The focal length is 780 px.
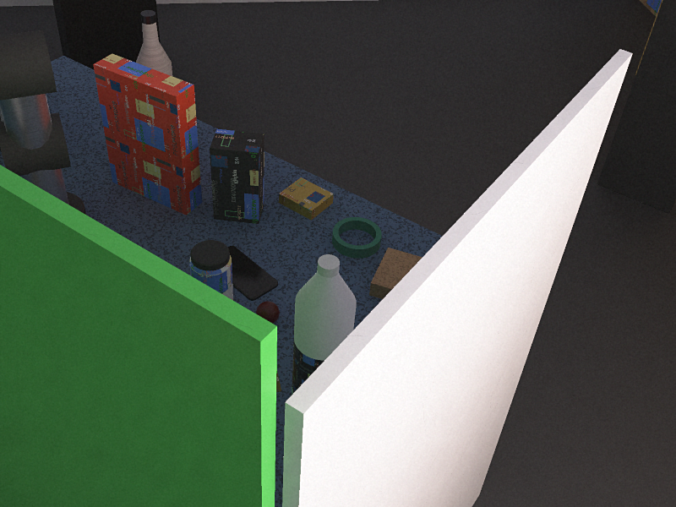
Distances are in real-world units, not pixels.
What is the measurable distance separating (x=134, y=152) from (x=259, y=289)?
0.395m

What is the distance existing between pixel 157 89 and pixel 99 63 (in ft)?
0.481

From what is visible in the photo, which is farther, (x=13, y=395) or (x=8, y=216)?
(x=13, y=395)

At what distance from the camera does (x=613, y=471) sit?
6.950 ft

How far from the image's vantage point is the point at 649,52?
269.2cm

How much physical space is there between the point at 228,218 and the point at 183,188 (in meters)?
0.108

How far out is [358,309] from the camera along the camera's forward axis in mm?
1435

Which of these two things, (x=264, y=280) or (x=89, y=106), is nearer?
(x=264, y=280)

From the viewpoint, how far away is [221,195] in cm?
155.3

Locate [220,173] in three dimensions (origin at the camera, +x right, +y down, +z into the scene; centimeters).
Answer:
(-22.9, -15.5, 151.7)

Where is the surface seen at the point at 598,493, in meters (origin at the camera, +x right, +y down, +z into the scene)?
(0.690, 0.634, 2.068)

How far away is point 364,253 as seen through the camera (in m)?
1.531

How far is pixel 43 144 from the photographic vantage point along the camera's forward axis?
1.391 metres

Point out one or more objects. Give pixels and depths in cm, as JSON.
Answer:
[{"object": "ball", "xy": [268, 311], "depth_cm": 136.6}, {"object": "box", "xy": [150, 132], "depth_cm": 150.6}]

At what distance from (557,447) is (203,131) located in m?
1.282

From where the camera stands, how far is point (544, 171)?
1.033m

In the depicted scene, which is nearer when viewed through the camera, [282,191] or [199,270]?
[199,270]

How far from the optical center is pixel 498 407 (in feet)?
5.346
